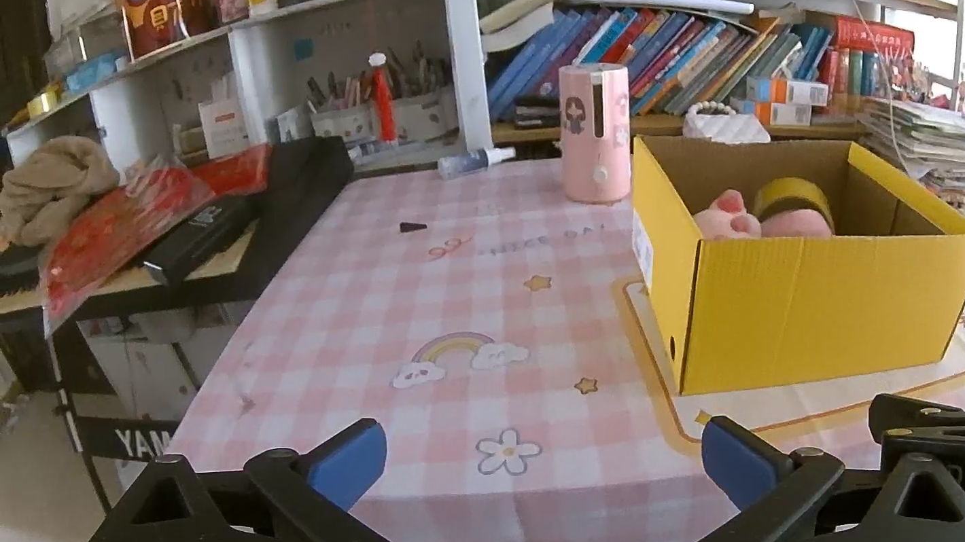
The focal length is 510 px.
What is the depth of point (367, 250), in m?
0.549
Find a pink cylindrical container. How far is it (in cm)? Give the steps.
Location: (595, 134)
Edge pixels: (560, 134), (629, 133)
Apparent span = √((629 − 560)² + (134 − 133)²) = 69 px
True span ≈ 8.1 cm
Depth = focal length × true span / apparent span = 510 × 8.1 / 69 = 59.9 cm
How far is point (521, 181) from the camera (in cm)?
68.6
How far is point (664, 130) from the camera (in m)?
0.781
